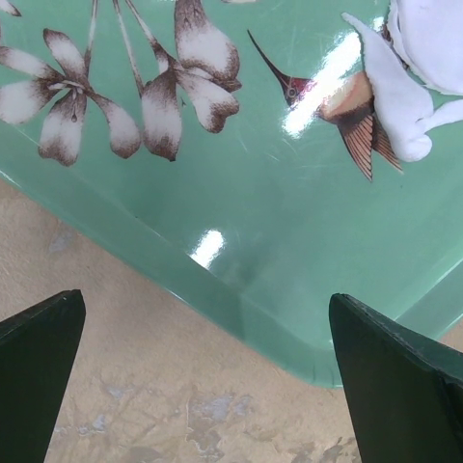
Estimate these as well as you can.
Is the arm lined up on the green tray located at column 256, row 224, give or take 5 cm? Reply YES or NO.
YES

